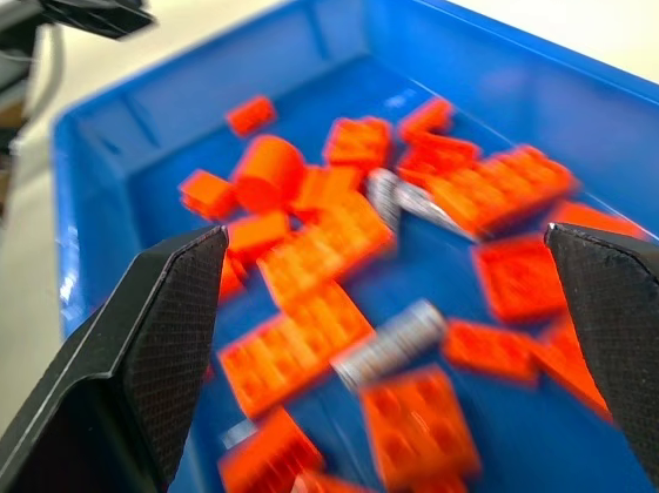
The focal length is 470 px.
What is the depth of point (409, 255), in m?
0.211
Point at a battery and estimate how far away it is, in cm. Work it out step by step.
Pixel: (414, 329)
Endpoints: (342, 379), (440, 312)
Size in the image = √((440 − 342)² + (379 − 312)²) = 119 px
Physical size ≈ 4.6 cm
Depth = focal length × physical size / size in the image = 470 × 4.6 / 119 = 18.2 cm
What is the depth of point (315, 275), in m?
0.204
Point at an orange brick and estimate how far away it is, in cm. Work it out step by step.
Pixel: (419, 434)
Endpoints: (370, 440), (463, 417)
Size in the image = √((463 − 370)² + (440 − 417)²) = 96 px
Physical size ≈ 3.0 cm
Depth = focal length × physical size / size in the image = 470 × 3.0 / 96 = 14.7 cm
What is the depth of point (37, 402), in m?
0.054
